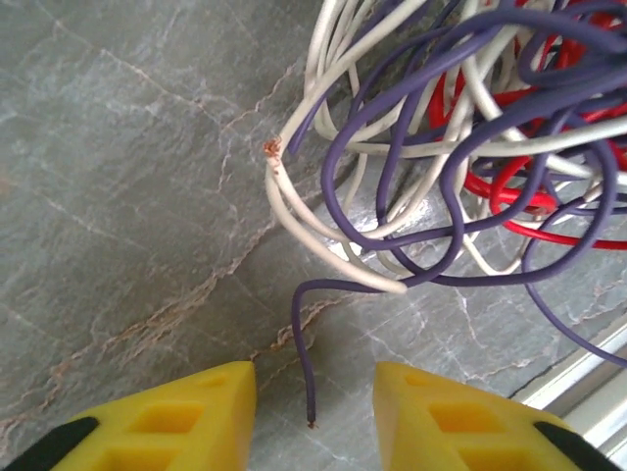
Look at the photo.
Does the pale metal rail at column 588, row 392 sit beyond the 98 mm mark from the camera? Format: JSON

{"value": true}

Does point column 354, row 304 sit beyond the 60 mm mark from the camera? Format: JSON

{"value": true}

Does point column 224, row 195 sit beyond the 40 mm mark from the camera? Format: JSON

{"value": true}

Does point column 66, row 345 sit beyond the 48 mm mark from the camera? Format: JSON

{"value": true}

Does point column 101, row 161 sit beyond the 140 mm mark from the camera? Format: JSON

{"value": false}

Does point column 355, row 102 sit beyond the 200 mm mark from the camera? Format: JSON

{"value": false}

